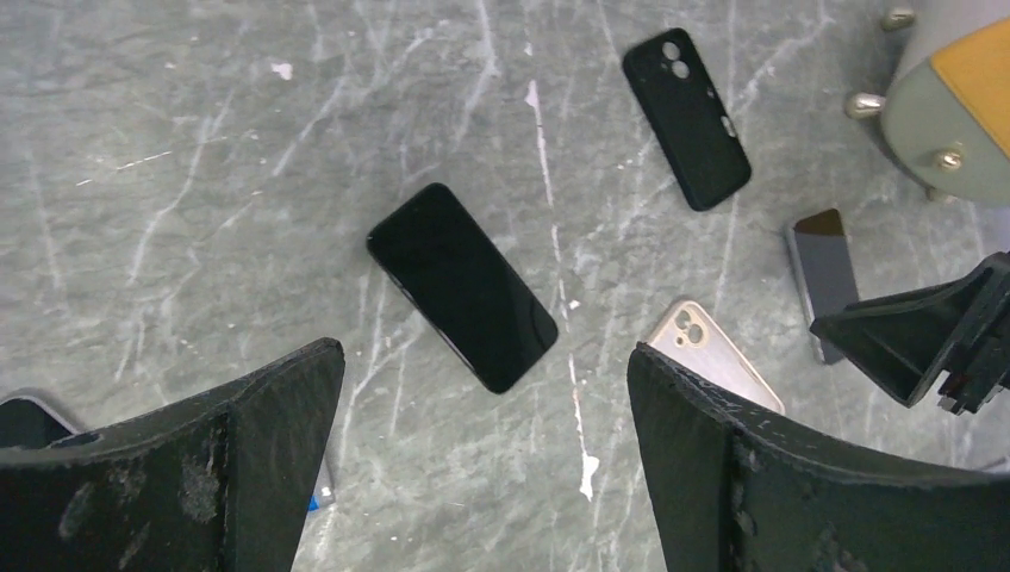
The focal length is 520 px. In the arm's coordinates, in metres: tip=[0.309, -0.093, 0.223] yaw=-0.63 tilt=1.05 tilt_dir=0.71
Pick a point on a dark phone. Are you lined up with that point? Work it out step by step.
Dark phone: pixel (432, 249)
Where the gripper would land if lowered vertically: (377, 348)
Error right in the image ≈ 0.033 m
Error up in the image ≈ 0.067 m
Image right, in the arm's axes = (cos(yaw), sin(yaw)) = (cos(-0.63), sin(-0.63)) = (0.808, -0.589)
Image up, in the arm's axes = (-sin(yaw), cos(yaw)) = (0.589, 0.808)
Move = error right × image right + error up × image up = 0.033 × (0.808, -0.589) + 0.067 × (0.589, 0.808) = (0.066, 0.035) m
New position = tip + move = (0.309, -0.093) + (0.066, 0.035) = (0.375, -0.058) m
Length of the move = √(0.066² + 0.035²) = 0.075 m
Lined up (within 0.02 m)? 0.075 ≥ 0.02, so no
